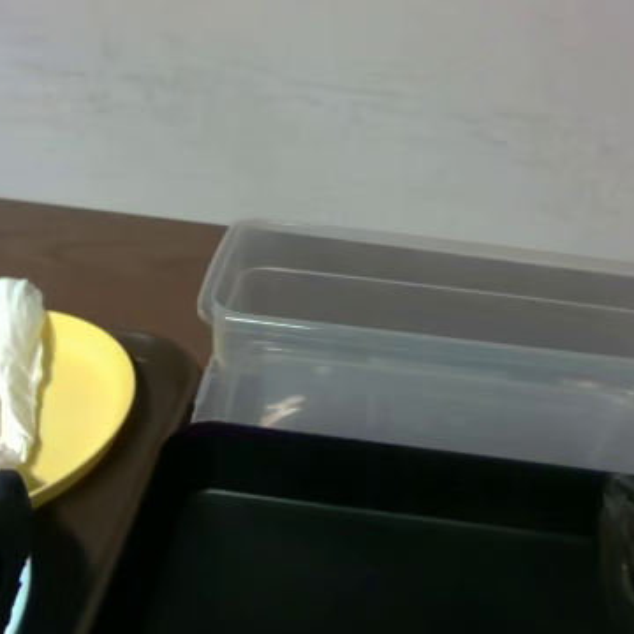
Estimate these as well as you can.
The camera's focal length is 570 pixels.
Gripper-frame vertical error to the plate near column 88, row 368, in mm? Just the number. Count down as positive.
112
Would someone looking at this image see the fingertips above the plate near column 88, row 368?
no
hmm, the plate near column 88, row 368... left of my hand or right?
left
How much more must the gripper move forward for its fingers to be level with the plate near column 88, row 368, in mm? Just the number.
245
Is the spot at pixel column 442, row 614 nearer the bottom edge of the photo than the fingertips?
yes
